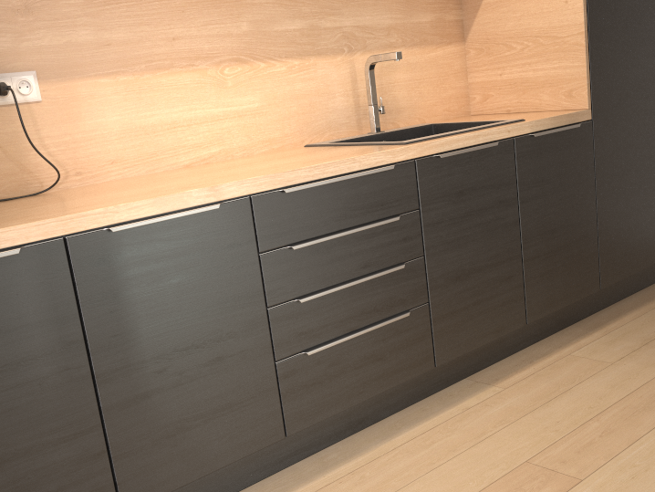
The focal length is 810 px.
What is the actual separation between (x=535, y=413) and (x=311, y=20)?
5.19 ft

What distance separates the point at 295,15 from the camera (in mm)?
2906

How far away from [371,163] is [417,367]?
681 millimetres

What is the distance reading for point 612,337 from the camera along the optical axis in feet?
9.94

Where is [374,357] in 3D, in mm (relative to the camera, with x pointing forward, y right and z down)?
(2460, 144, 341)

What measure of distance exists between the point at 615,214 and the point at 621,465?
57.1 inches

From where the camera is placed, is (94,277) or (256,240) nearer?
(94,277)

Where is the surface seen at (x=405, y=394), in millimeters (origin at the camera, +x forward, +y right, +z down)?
(2634, 256, 489)

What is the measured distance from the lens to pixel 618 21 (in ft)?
10.4

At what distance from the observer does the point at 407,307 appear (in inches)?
99.9

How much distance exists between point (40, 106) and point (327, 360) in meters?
1.09

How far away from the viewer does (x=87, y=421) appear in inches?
74.3

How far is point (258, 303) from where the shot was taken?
7.12ft

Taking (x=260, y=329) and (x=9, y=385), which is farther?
(x=260, y=329)

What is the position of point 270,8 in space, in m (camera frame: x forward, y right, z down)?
(2.84, -0.20, -0.82)

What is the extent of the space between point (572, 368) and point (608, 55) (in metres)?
1.26

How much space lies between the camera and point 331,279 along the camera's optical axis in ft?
7.64

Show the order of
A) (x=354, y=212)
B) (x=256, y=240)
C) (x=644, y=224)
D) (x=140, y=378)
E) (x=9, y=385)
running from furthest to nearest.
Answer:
(x=644, y=224), (x=354, y=212), (x=256, y=240), (x=140, y=378), (x=9, y=385)

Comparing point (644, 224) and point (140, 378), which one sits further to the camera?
point (644, 224)

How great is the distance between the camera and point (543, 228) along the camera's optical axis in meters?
2.97

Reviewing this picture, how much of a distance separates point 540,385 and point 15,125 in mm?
1811

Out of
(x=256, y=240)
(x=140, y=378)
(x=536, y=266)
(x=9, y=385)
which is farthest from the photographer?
(x=536, y=266)

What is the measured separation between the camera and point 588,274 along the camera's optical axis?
319cm
